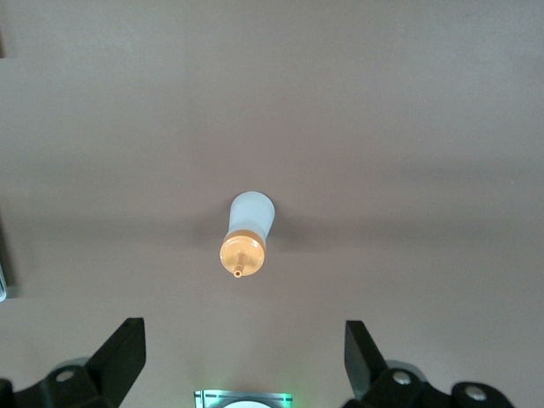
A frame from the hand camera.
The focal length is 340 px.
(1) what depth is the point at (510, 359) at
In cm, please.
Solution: 63
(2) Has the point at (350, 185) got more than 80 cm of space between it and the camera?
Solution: No.
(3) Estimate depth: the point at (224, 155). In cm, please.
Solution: 53
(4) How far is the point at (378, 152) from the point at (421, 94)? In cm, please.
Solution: 10
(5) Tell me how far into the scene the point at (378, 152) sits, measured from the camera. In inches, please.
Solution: 20
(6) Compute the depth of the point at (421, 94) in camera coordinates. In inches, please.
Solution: 19
